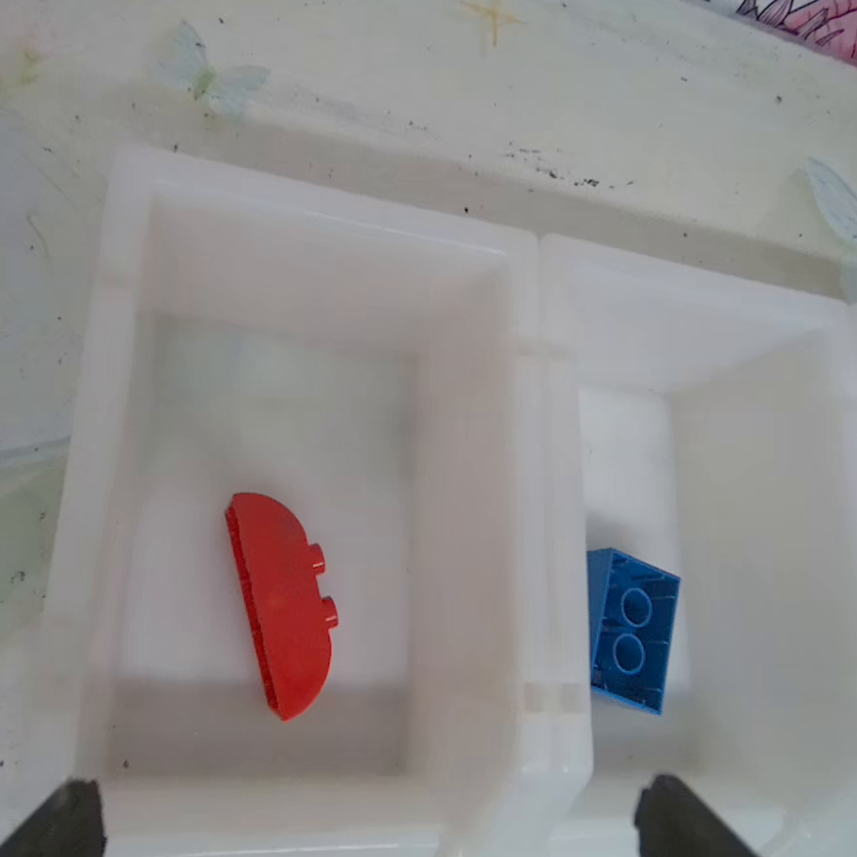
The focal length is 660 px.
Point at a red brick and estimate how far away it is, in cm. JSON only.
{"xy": [282, 605], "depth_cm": 19.7}
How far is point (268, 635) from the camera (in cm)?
19.3
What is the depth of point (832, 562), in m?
0.214
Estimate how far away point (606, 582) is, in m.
0.239
